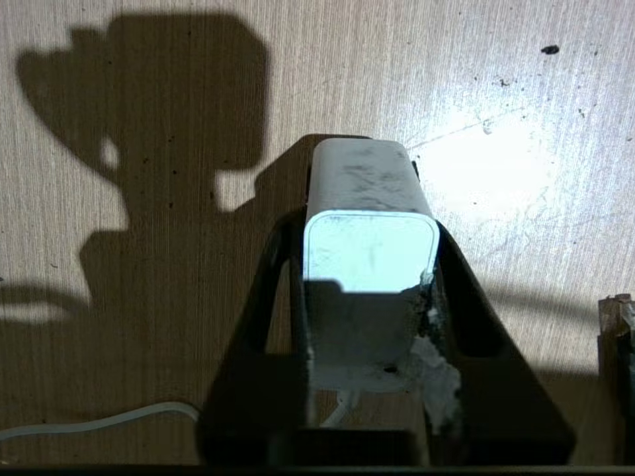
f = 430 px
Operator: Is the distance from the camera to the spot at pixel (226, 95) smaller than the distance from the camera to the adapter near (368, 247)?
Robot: nope
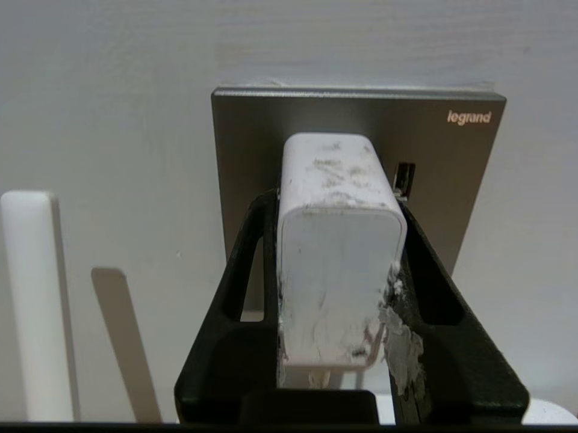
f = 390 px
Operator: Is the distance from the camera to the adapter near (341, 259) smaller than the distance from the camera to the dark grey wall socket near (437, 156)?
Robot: yep
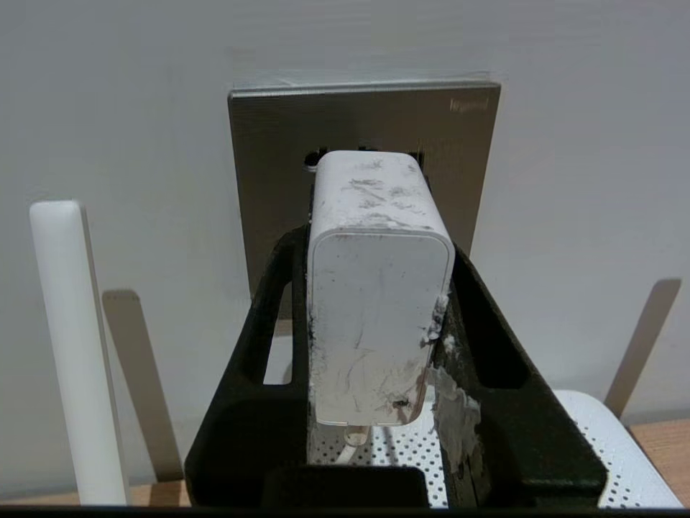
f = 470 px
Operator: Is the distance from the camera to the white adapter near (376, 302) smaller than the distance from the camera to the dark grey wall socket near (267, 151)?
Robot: yep
